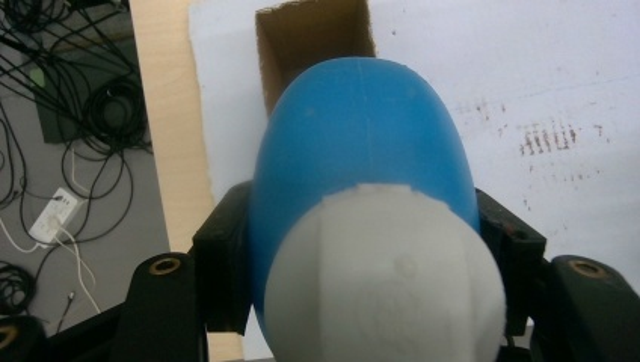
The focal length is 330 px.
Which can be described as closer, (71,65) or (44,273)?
(71,65)

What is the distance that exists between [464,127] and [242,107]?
300mm

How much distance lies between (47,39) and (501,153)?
1457 millimetres

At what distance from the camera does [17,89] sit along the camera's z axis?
3.860 ft

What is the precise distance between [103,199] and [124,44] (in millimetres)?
556

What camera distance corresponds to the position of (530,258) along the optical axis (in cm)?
6.7

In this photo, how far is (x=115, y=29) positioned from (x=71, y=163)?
1.671 feet

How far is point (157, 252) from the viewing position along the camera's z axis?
1.174 m

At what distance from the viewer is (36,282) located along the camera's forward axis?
1.221 metres

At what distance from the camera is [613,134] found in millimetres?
419

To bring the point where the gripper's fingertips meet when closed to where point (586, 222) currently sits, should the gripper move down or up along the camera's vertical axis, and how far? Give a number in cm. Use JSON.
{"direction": "down", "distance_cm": 4.6}

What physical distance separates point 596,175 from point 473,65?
21.4 centimetres

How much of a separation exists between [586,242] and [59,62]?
60.16 inches

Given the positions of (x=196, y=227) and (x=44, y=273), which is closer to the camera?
(x=196, y=227)

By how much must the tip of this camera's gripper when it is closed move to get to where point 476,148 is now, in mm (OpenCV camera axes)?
(196, -51, 318)

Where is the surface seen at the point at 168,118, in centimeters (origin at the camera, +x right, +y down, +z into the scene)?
(-22.2, -9.2, 47.7)

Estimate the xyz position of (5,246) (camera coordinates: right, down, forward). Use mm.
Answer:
(-1189, 246, 1229)

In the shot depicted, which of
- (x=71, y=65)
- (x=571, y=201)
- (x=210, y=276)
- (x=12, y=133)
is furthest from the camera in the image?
(x=12, y=133)

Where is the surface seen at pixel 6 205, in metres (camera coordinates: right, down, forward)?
(-1.180, 0.092, 1.224)

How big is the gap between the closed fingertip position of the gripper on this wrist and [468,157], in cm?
37.1

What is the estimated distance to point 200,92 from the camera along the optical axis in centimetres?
47.0

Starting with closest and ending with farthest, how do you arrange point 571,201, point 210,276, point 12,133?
point 210,276 → point 571,201 → point 12,133

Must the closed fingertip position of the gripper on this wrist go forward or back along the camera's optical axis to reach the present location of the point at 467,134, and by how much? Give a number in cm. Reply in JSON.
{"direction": "forward", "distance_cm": 31.8}

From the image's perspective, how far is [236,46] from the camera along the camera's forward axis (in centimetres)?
45.2

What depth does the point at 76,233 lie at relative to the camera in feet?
3.937

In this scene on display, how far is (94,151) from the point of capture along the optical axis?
1183 millimetres

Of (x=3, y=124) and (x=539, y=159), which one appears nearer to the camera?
(x=539, y=159)
